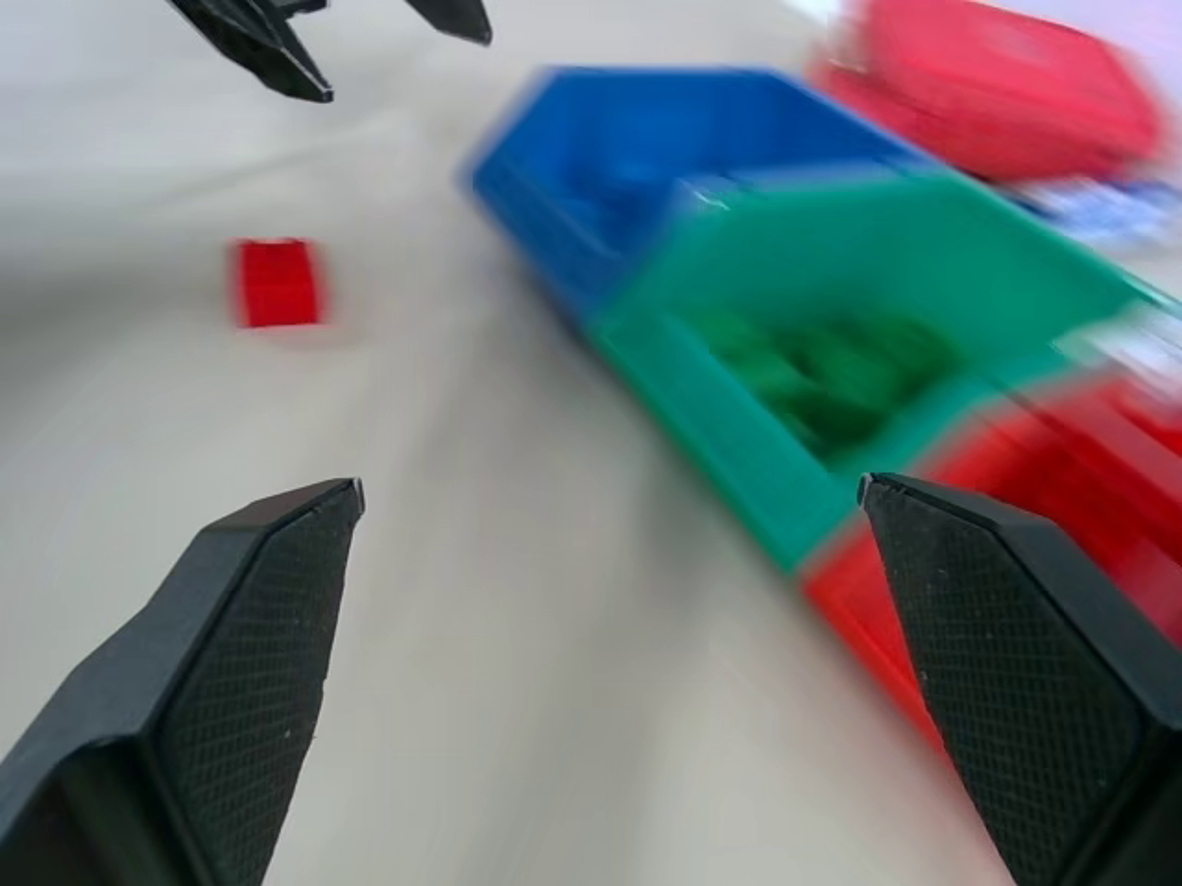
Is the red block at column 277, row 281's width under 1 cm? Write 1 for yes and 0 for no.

0

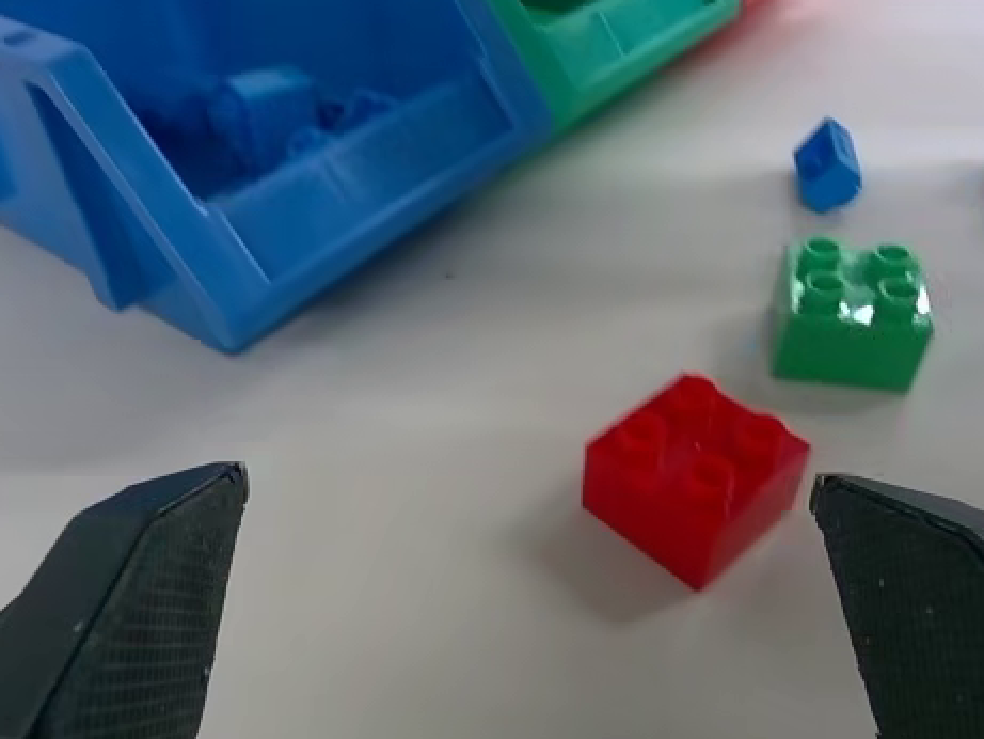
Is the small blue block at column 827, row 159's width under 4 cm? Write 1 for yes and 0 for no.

1

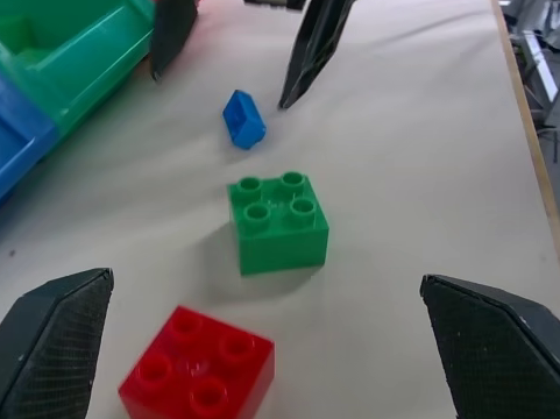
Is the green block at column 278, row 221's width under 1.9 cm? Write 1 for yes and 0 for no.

0

